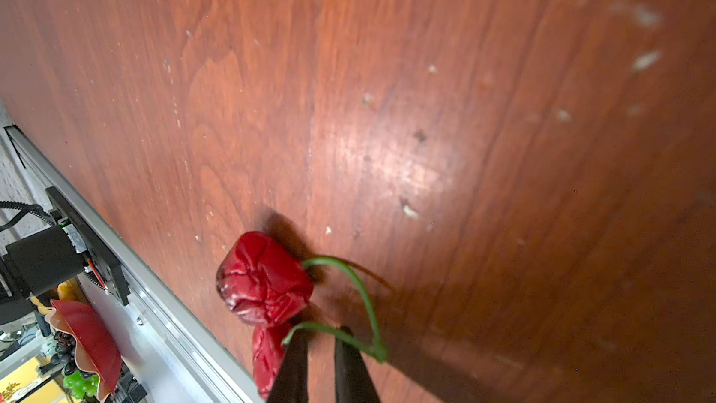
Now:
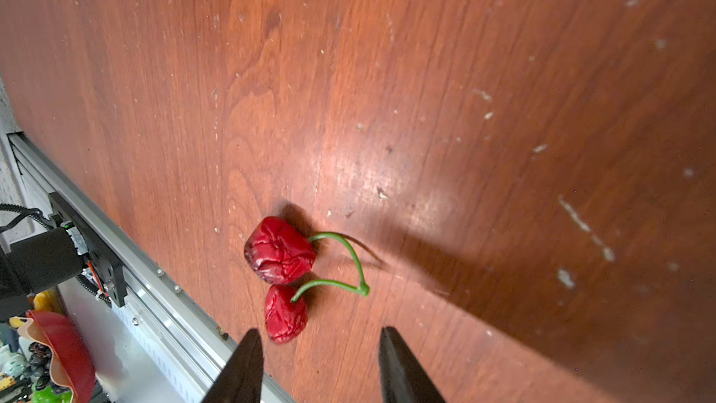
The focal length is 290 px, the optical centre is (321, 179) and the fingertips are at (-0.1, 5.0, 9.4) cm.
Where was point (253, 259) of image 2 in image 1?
[226, 294]
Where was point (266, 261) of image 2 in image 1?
[243, 300]
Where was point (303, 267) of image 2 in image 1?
[295, 306]
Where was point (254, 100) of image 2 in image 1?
[214, 69]
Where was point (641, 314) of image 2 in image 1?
out of view
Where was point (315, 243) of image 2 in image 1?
[312, 270]
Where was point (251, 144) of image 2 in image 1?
[219, 133]
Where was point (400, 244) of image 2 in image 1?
[438, 285]
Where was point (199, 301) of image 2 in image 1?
[194, 311]
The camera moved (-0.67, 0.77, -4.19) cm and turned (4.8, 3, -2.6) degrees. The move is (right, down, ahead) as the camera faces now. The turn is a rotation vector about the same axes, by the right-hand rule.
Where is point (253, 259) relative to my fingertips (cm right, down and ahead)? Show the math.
Match in image 1: (226, 294)
Lens distortion: small
Without the rotation = (226, 294) rotated by (-4.8, -3, 2.6) degrees = (199, 321)
Parallax in y = 321 - 259 = 62 px
Pixels from centre = 321 - 179 = 142 px
Depth = (focal length × move down - pixels from centre × move ahead) / parallax = (290 × 0.77 - 142 × (-4.19)) / 62 = (223.3 - (-594.98)) / 62 = 818.28 / 62 = 13.2 cm
Right of the camera ≈ -3.1 cm
Down from the camera ≈ 3.4 cm
From the fingertips = (right, down, depth) - fingertips = (-3.1, 3.4, 13.2) - (-0.1, 5.0, 9.4) = (-3.0, -1.6, 3.8) cm
Is that point where the fingertips would close? no
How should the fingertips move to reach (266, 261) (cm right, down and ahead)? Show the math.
Match in image 1: (243, 300)
Lens distortion: small
Without the rotation = (243, 300) rotated by (-4.8, -3, 2.6) degrees = (217, 328)
Parallax in y = 328 - 261 = 67 px
Pixels from centre = 328 - 179 = 149 px
Depth = (focal length × move down - pixels from centre × move ahead) / parallax = (290 × 0.77 - 149 × (-4.19)) / 67 = (223.3 - (-624.31)) / 67 = 847.61 / 67 = 12.7 cm
Right of the camera ≈ -2.4 cm
Down from the camera ≈ 3.4 cm
From the fingertips = (right, down, depth) - fingertips = (-2.4, 3.4, 12.7) - (-0.1, 5.0, 9.4) = (-2.3, -1.6, 3.3) cm
Is that point where the fingertips would close? no
